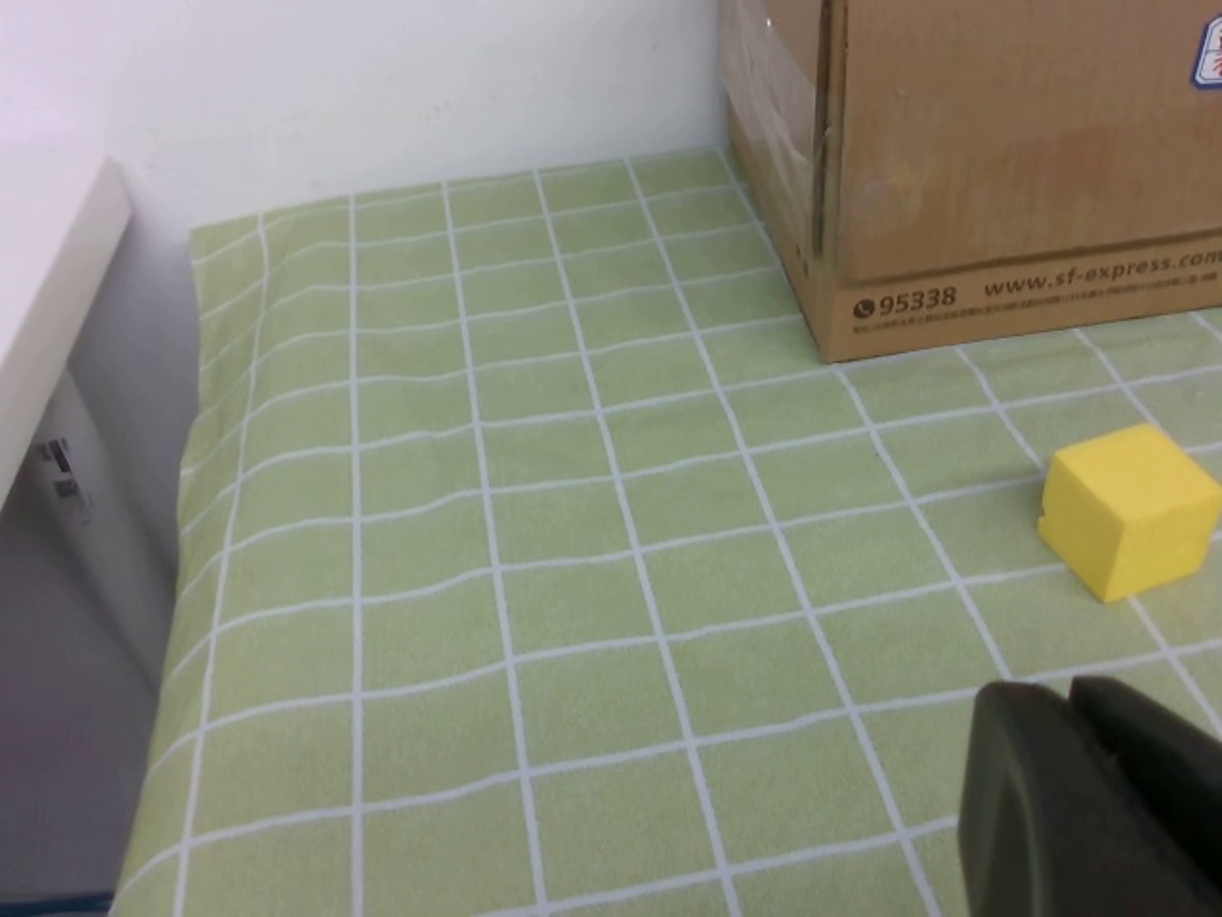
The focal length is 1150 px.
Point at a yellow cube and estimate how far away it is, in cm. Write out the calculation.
Location: (1131, 505)
Endpoints: (1066, 449), (1190, 573)
Span in pixels = √((1190 - 1066)² + (573 - 449)²) = 175 px
Real span ≈ 5.4 cm
Distance from the camera = focal length · real span / span in pixels = 1150 · 5.4 / 175 = 35.5 cm
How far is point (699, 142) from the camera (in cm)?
62.0
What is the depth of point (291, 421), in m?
0.464
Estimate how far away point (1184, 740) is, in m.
0.096
